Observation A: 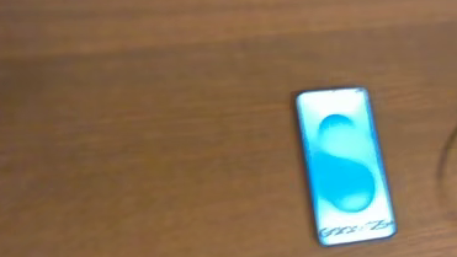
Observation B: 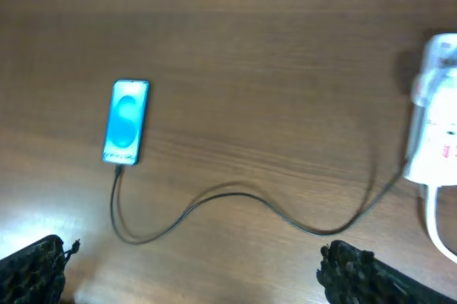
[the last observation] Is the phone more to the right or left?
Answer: left
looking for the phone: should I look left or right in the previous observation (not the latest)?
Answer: right
